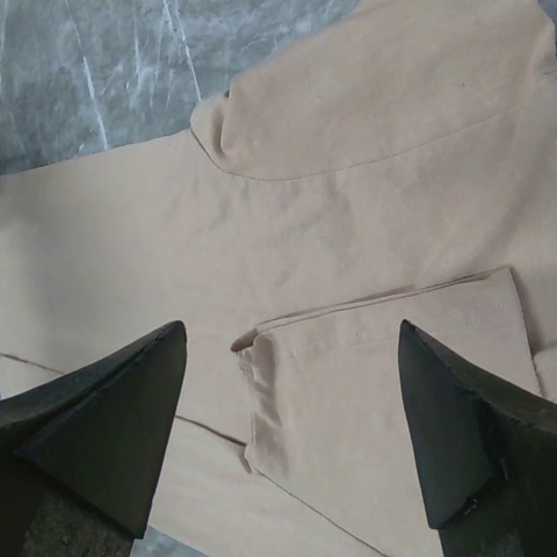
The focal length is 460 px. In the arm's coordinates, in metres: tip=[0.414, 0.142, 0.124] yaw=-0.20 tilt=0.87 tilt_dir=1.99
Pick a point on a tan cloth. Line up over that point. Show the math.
Tan cloth: at (417, 147)
Going straight down, the gripper lands at: (416, 277)
Offset right in the image ≈ 0.000 m
Offset up in the image ≈ 0.064 m
Image right, in the arm's axes = (cos(yaw), sin(yaw)) = (cos(-0.20), sin(-0.20)) = (0.980, -0.199)
Image up, in the arm's axes = (-sin(yaw), cos(yaw)) = (0.199, 0.980)
Move = offset right * image right + offset up * image up = 0.000 * (0.980, -0.199) + 0.064 * (0.199, 0.980) = (0.013, 0.063) m
Goal = tip + move = (0.414, 0.142) + (0.013, 0.063) = (0.427, 0.205) m
Distance to move = sqrt(0.013^2 + 0.063^2) = 0.064 m
Already lined up (within 0.02 m)? 0.064 >= 0.02, so no
